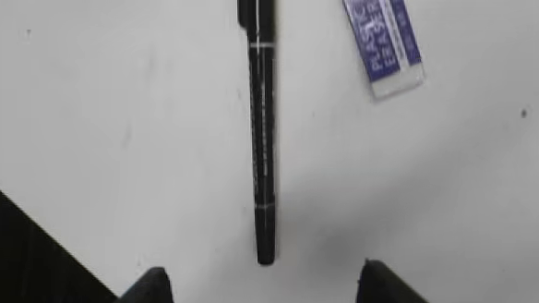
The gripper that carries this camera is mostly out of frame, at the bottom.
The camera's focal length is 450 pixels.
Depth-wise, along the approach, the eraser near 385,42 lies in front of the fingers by 7.0 centimeters.
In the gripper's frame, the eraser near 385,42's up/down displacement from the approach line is 5.9 centimeters up.
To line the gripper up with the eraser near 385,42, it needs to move 4.4 centimeters right.
